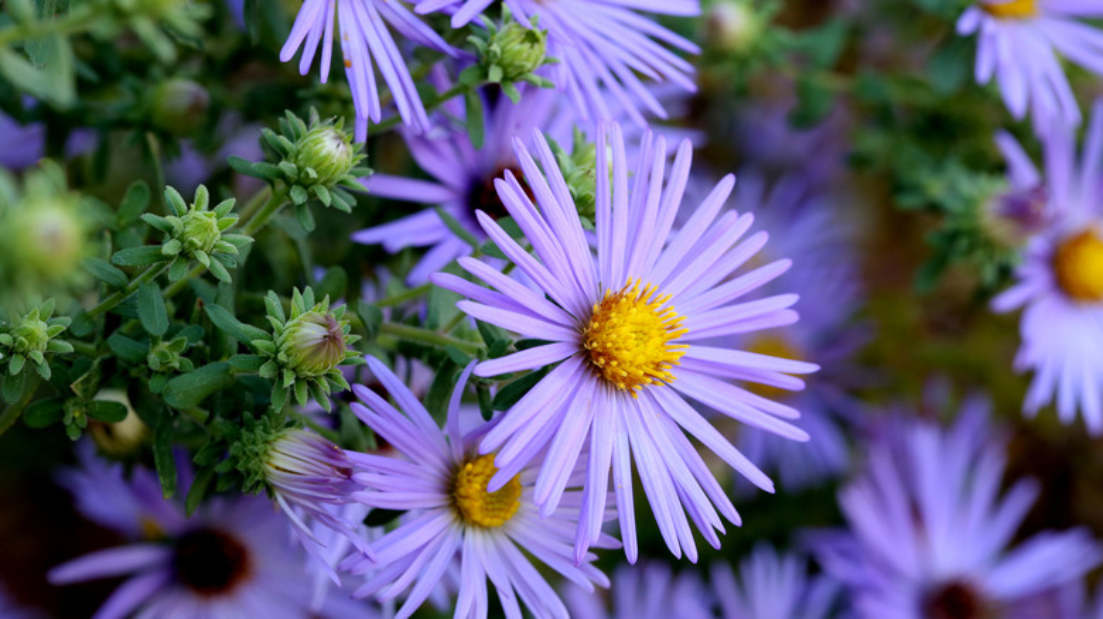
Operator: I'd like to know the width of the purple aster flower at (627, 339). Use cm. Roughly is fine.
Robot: Just about 3cm.
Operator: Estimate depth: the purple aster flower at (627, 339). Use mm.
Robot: Somewhere near 119mm.
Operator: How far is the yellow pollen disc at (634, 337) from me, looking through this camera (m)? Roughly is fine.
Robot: The yellow pollen disc at (634, 337) sits about 0.12m away.
